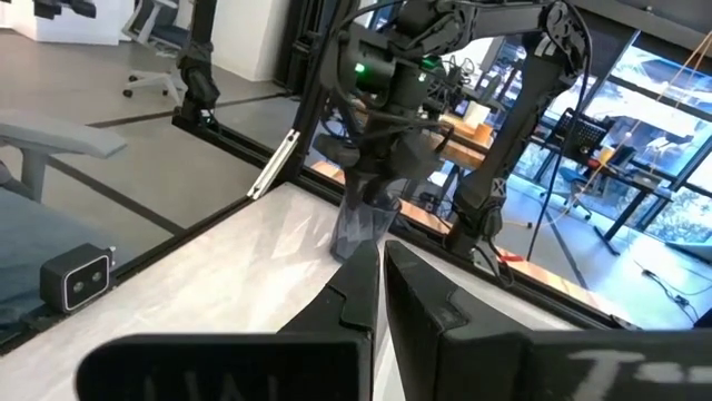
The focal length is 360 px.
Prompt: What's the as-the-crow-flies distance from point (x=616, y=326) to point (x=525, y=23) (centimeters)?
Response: about 57.6 cm

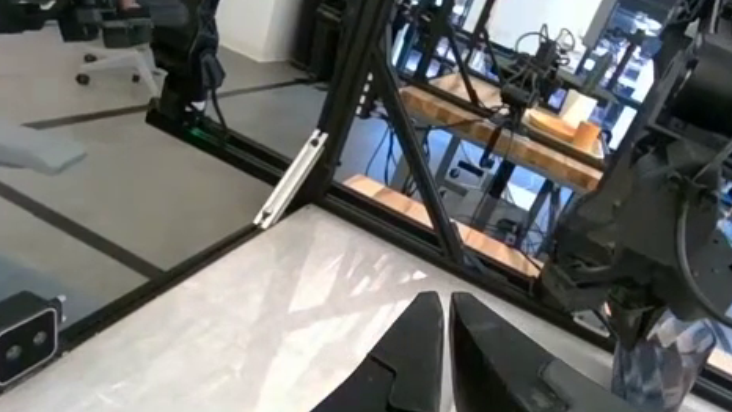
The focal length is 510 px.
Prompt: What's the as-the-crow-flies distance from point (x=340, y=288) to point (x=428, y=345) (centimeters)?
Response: about 50.2 cm

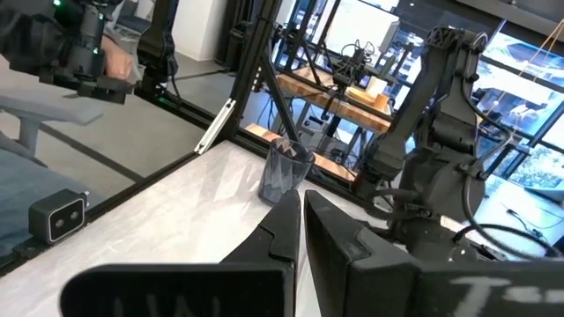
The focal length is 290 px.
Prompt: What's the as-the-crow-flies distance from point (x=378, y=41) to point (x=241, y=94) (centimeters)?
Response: about 266.5 cm

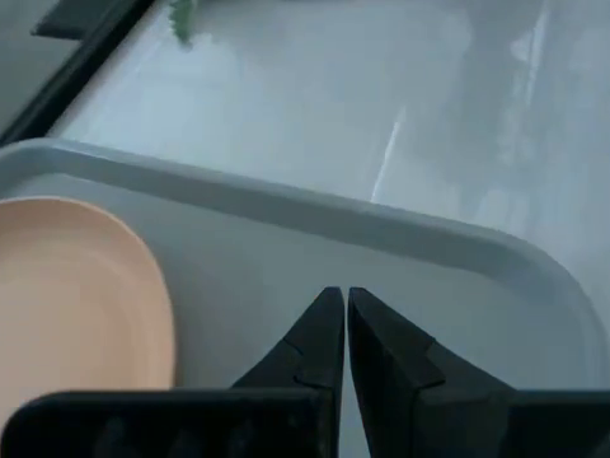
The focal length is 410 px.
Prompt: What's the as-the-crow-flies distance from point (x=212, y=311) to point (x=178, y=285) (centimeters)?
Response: about 3.3 cm

